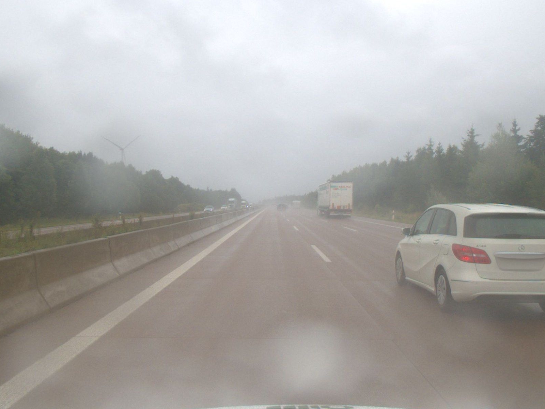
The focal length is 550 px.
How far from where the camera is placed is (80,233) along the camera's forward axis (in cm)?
1004

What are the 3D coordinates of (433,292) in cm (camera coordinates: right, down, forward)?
(249, 130, 846)

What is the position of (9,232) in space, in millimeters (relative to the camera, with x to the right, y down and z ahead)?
(-4656, 475, 9808)

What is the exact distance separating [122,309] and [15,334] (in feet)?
5.82

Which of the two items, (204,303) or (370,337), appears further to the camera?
(204,303)

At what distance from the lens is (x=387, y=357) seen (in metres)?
5.53

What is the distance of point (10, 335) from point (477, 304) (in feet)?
17.8

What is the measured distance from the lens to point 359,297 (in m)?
9.08

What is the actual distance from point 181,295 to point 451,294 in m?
4.27

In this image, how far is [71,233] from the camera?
33.0 feet

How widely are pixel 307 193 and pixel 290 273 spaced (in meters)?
48.2

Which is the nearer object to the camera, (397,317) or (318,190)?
(397,317)

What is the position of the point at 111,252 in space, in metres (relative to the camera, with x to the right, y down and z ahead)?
(-3.23, 0.92, 11.11)

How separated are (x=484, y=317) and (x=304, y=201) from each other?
5426 cm

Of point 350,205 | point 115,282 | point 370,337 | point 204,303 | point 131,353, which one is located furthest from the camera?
point 350,205

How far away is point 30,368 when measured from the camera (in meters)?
5.13

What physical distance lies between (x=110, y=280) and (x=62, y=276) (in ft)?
6.01

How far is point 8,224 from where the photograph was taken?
11.0 metres

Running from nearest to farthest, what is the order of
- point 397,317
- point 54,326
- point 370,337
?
point 370,337, point 54,326, point 397,317

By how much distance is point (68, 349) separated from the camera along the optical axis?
5.76 m

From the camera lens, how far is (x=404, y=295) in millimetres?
9091

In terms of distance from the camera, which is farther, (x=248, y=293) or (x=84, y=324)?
(x=248, y=293)

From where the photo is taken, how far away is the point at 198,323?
7010mm
